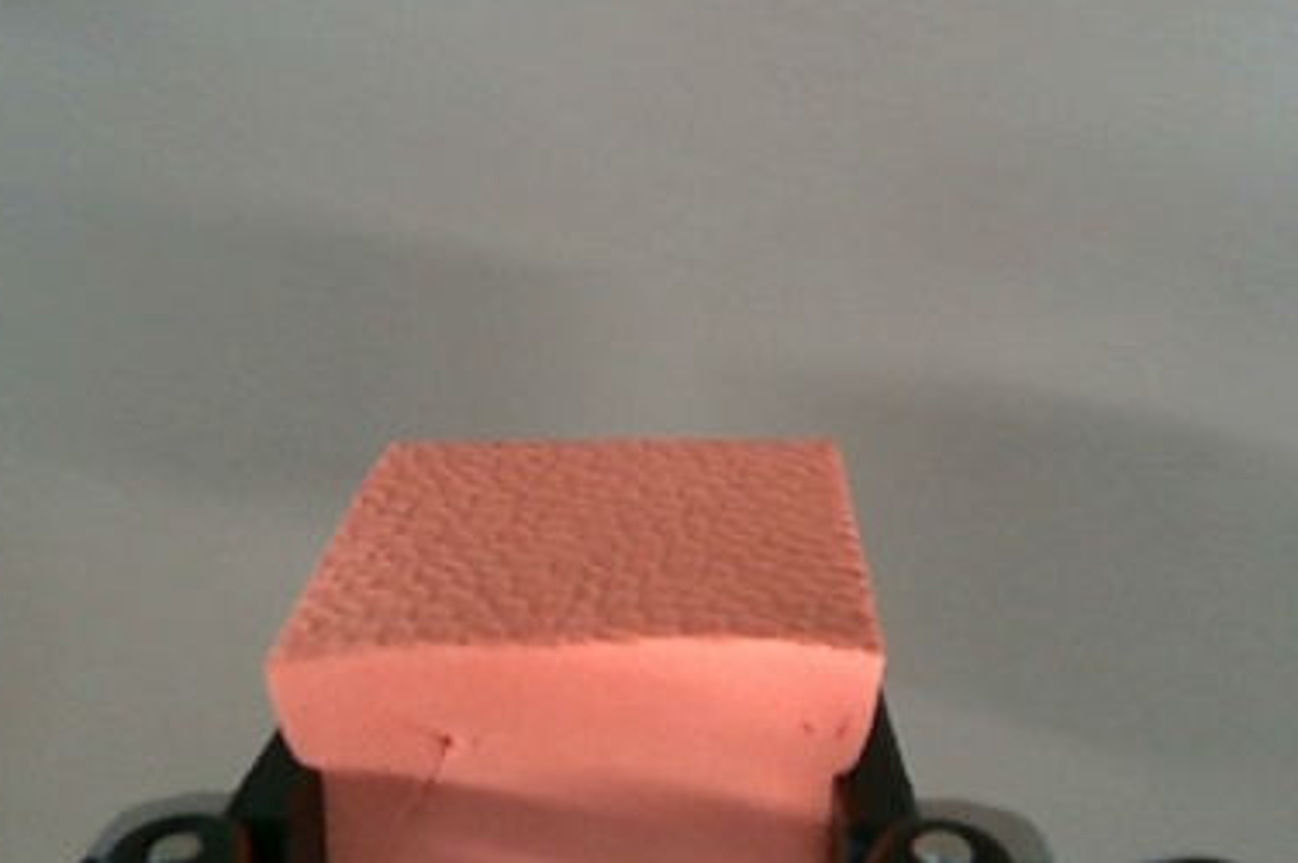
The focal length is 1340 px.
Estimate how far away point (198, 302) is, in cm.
31.5
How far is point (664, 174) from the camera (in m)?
0.294
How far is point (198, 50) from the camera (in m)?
0.302
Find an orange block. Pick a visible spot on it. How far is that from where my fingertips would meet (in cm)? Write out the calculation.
Where the fingertips would meet: at (593, 779), depth: about 16.4 cm
Orange block: at (578, 671), depth: about 13.2 cm
Ahead = object depth - fingertip depth = 13.2 - 16.4 = -3.2 cm
Right of the fingertips: about 0.1 cm
Down from the fingertips: about -2.3 cm
Total distance = sqrt(ahead^2 + right^2 + down^2) = sqrt((-3.2)^2 + 0.1^2 + (-2.3)^2) = 3.9 cm
